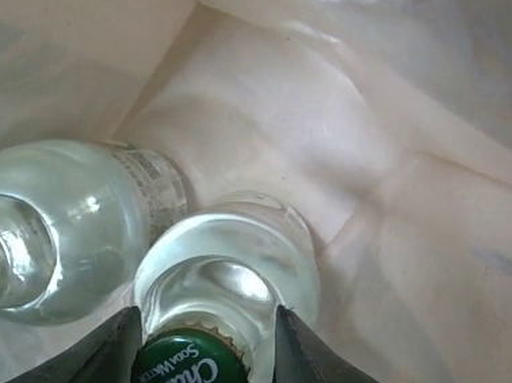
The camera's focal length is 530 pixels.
Side offset from my fingertips to the green-capped bottle seen at (49, 226)? -> The sideways correction needed to align the end effector with the green-capped bottle seen at (49, 226) is 45 millimeters left.
How far ahead of the fingertips, in the direction they point, is the green-capped bottle seen at (49, 226)? -> For the fingertips to be even with the green-capped bottle seen at (49, 226), the arm must advance 23 millimeters.
